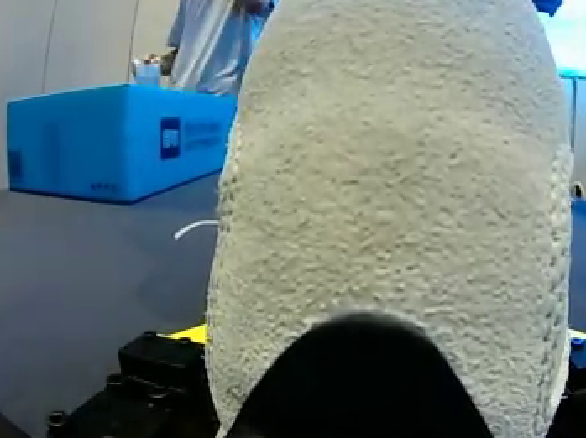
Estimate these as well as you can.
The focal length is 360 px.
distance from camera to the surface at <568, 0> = 109.4 centimetres
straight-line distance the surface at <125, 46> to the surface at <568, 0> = 276.0 centimetres
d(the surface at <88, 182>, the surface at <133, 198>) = 7.6 centimetres
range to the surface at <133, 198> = 40.8 centimetres
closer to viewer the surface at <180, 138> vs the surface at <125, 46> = the surface at <180, 138>
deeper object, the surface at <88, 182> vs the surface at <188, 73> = the surface at <188, 73>
